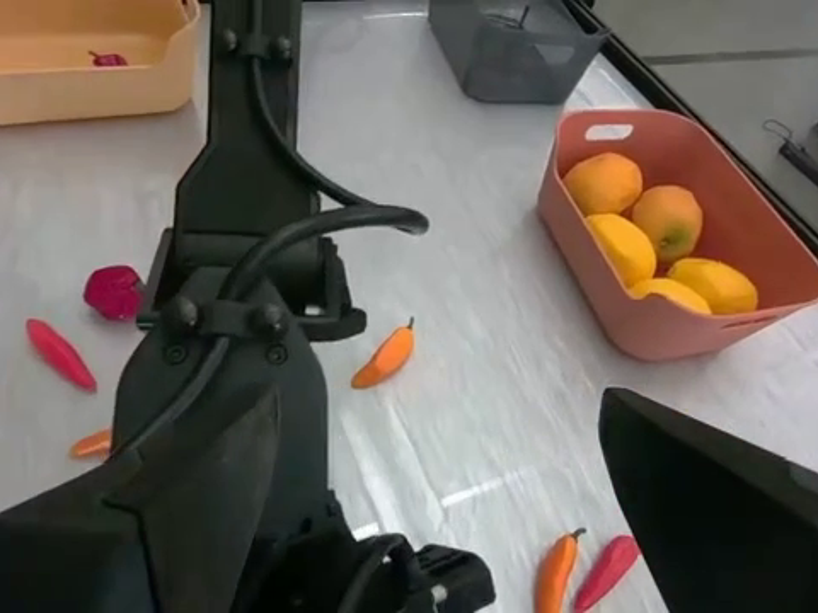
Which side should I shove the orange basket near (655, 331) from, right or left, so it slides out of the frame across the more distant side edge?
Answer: right
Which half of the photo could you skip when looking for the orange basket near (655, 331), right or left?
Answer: left
